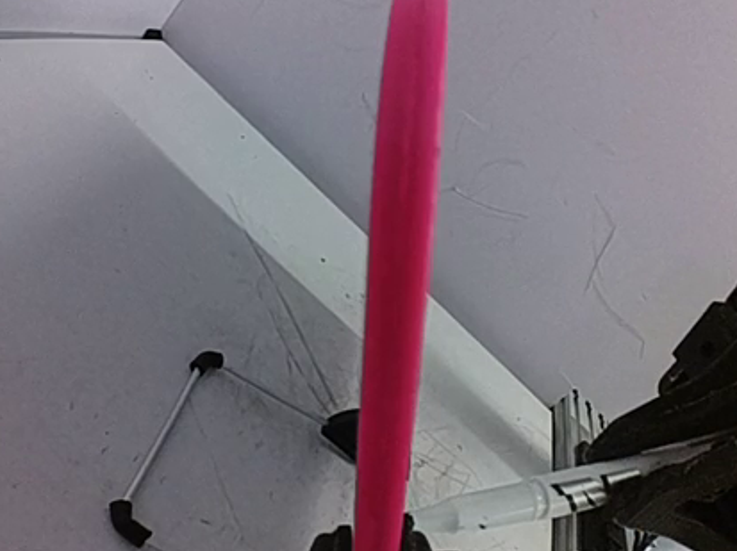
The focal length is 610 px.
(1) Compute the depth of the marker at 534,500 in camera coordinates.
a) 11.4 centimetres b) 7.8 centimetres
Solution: a) 11.4 centimetres
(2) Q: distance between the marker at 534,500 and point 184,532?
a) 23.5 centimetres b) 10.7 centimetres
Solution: a) 23.5 centimetres
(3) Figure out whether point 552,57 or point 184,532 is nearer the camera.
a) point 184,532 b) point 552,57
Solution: a) point 184,532
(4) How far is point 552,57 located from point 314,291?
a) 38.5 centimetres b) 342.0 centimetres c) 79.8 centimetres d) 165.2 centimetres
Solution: a) 38.5 centimetres
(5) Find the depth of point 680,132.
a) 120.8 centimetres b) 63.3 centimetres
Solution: b) 63.3 centimetres
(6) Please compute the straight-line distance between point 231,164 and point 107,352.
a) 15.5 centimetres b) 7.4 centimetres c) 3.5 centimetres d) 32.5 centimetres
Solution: d) 32.5 centimetres
